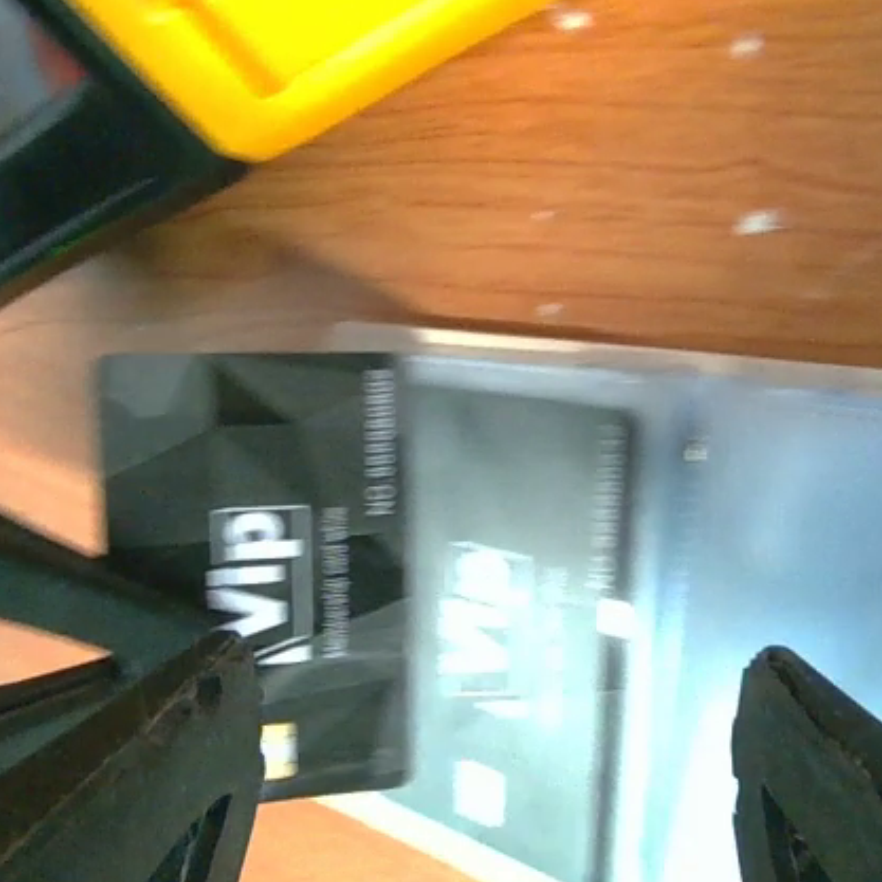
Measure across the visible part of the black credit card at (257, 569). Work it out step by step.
Real span ≈ 8.5 cm
Edges: (246, 355), (270, 798)
Span in pixels = sqrt((270 - 246)^2 + (798 - 355)^2) = 444 px
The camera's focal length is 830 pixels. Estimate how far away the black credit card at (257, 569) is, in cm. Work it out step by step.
Distance = focal length * real span / span in pixels = 830 * 8.5 / 444 = 15.9 cm
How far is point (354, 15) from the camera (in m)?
0.12
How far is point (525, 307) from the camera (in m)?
0.15
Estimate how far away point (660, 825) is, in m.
0.14
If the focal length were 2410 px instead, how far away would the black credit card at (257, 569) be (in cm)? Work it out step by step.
Distance = focal length * real span / span in pixels = 2410 * 8.5 / 444 = 46.1 cm
